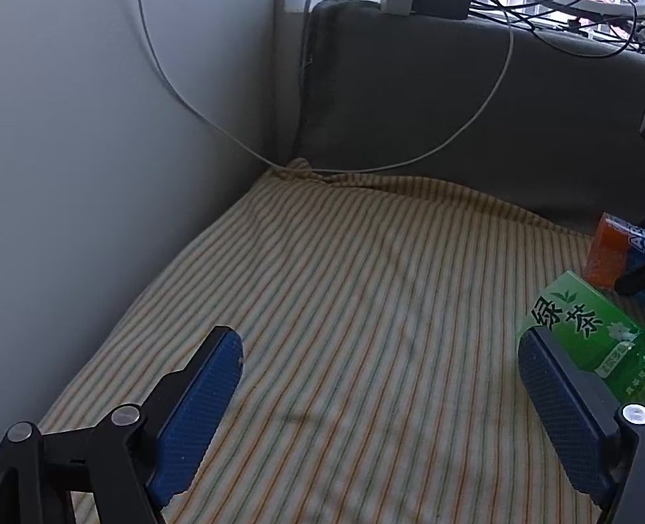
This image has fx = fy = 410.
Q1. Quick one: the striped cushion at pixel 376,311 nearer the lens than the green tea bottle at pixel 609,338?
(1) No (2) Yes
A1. (1)

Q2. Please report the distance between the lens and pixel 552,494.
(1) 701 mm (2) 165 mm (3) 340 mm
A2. (2)

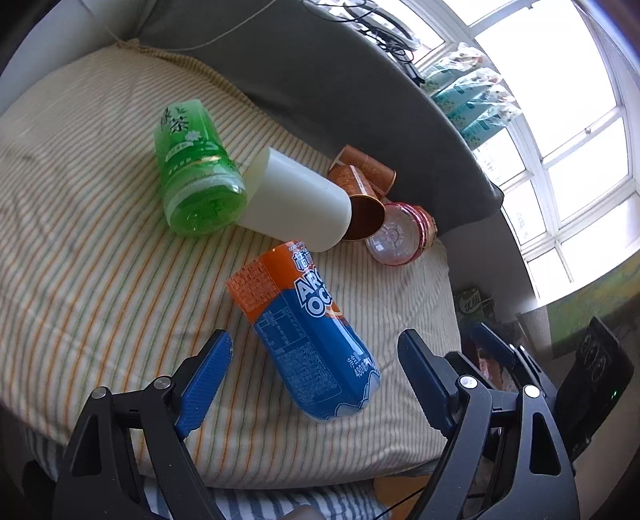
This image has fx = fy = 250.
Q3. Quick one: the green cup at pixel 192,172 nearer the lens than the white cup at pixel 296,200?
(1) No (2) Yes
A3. (2)

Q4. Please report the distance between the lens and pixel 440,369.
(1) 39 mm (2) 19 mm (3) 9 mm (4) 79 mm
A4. (4)

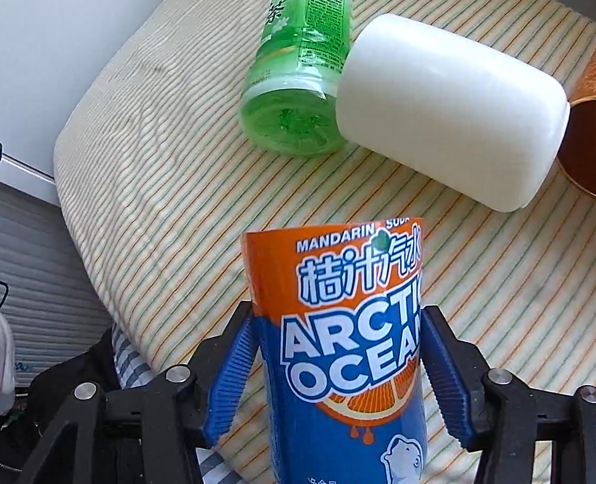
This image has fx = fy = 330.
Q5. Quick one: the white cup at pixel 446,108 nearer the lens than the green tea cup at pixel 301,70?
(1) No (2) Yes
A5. (2)

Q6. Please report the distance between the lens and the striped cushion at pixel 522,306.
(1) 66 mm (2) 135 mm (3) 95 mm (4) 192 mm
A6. (2)

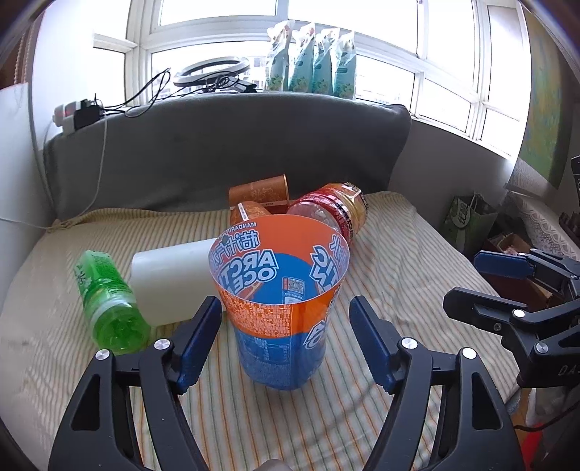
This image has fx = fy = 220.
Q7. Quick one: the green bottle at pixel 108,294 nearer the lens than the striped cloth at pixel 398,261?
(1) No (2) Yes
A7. (2)

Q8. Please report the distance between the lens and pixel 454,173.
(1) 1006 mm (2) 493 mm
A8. (2)

